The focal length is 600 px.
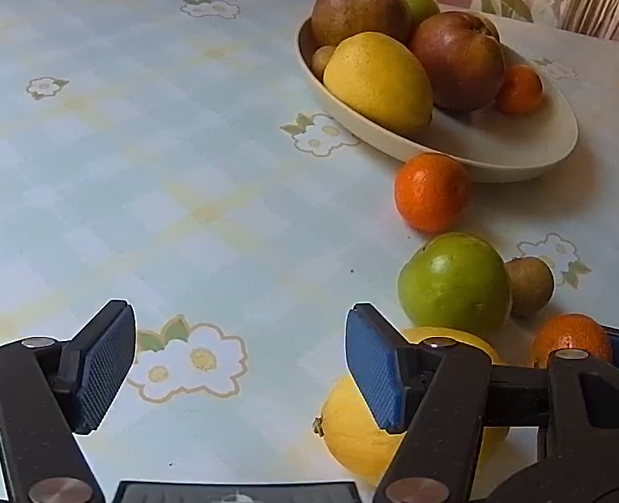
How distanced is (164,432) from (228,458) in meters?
0.02

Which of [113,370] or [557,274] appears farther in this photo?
[557,274]

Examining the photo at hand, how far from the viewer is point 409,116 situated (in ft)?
1.03

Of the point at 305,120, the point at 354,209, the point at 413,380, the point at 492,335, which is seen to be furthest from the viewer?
the point at 305,120

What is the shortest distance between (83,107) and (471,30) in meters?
0.24

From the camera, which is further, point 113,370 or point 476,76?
point 476,76

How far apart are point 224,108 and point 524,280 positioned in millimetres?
190

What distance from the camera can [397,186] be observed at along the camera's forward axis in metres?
0.29

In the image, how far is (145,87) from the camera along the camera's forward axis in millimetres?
334

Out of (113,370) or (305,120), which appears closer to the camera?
(113,370)

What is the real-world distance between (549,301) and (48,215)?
0.24 metres

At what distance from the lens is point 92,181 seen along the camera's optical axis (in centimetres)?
27.2

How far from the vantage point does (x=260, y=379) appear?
224 millimetres

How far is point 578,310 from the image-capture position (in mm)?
287

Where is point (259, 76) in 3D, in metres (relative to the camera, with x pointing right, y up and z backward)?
(-0.031, 0.109, -0.369)

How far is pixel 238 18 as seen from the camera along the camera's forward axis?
42.3 cm

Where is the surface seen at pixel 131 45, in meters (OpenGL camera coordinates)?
(-0.114, 0.132, -0.363)

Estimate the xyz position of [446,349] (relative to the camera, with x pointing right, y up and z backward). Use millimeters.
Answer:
(25, -18, -109)

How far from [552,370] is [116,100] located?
0.29 m

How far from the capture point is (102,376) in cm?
10.9

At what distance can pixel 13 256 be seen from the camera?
0.23m

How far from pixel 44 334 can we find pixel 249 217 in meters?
0.11

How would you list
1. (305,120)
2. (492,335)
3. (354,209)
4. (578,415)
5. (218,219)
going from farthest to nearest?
1. (305,120)
2. (354,209)
3. (218,219)
4. (492,335)
5. (578,415)
